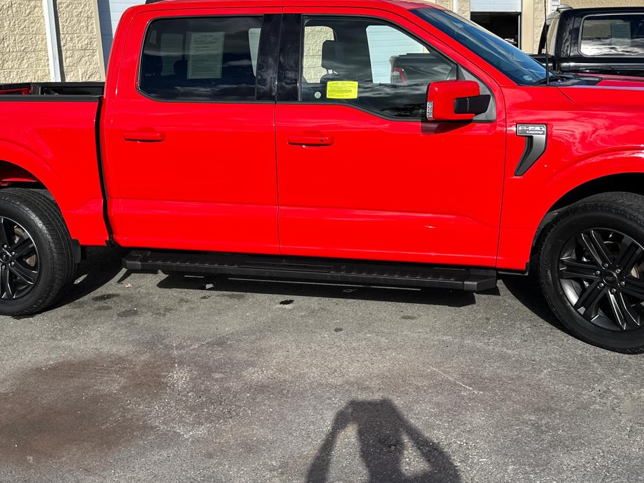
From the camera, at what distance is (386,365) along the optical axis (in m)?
3.93

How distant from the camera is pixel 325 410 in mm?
3481

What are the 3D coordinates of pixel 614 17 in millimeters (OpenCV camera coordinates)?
(3469, -2651, 8265)

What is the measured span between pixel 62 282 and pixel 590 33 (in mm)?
6653

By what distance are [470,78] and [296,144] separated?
3.48ft

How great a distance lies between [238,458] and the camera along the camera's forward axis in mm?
3114

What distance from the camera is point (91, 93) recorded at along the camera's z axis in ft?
19.4

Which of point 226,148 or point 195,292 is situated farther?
point 195,292

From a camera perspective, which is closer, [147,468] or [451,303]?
[147,468]

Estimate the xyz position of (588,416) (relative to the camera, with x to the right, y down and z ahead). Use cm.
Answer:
(123, 80, 333)

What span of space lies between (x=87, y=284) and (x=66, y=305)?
0.46m

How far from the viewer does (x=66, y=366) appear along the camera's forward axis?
13.5ft

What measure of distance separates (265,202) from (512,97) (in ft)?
5.14

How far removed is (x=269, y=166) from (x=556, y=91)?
5.51 feet

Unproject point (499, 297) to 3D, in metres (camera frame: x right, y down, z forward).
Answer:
(1.21, 0.38, 4.90)

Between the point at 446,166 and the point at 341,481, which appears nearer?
the point at 341,481

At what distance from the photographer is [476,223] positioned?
157 inches

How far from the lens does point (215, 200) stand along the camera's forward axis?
14.5 feet

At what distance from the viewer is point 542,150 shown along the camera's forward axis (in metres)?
3.80

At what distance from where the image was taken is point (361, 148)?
404 centimetres

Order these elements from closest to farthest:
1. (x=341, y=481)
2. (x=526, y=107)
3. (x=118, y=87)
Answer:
(x=341, y=481) < (x=526, y=107) < (x=118, y=87)

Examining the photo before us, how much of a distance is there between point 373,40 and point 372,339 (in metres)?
1.76

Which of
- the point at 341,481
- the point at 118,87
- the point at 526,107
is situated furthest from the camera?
the point at 118,87
